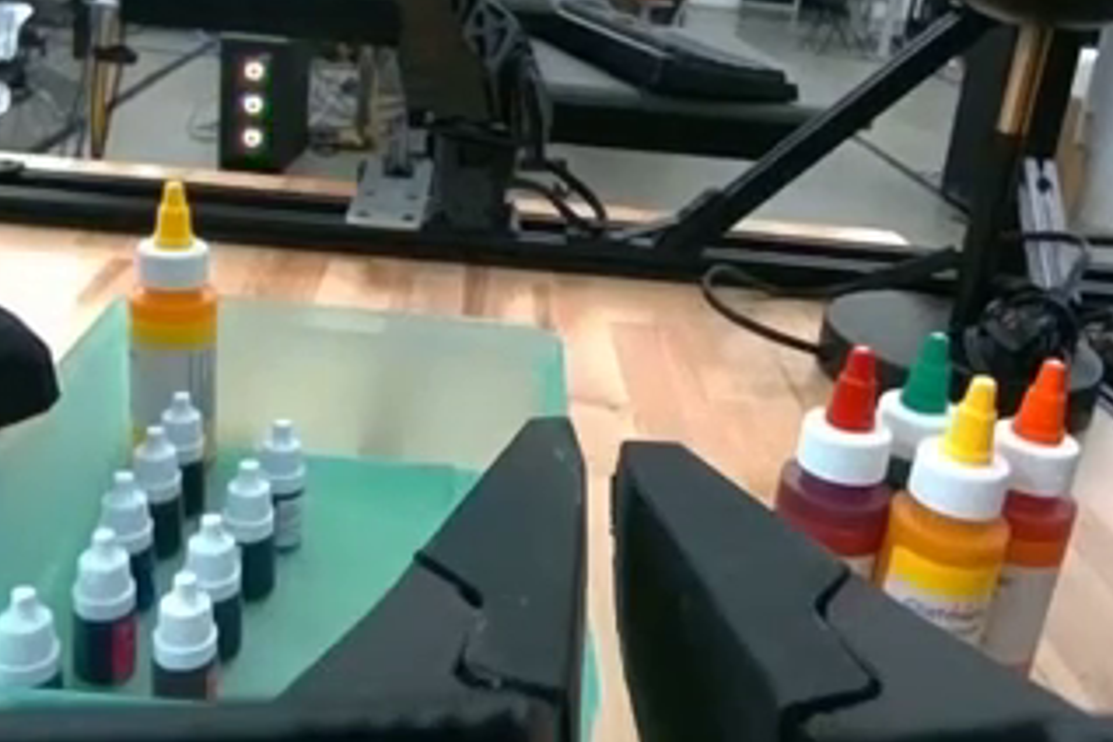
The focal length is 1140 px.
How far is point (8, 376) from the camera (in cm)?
39.0
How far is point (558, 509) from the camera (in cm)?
8.5
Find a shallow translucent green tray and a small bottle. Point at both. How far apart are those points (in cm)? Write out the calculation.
Shallow translucent green tray: at (407, 390), depth ≈ 58.7 cm
Small bottle: at (943, 533), depth ≈ 35.7 cm
Difference in the image plane ≈ 19.1 cm
Depth difference = 58.7 − 35.7 = 23.0 cm
Distance = √(difference in the image plane² + depth difference²) = √(19.1² + 23.0²) = 29.9 cm
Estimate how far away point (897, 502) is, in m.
0.366
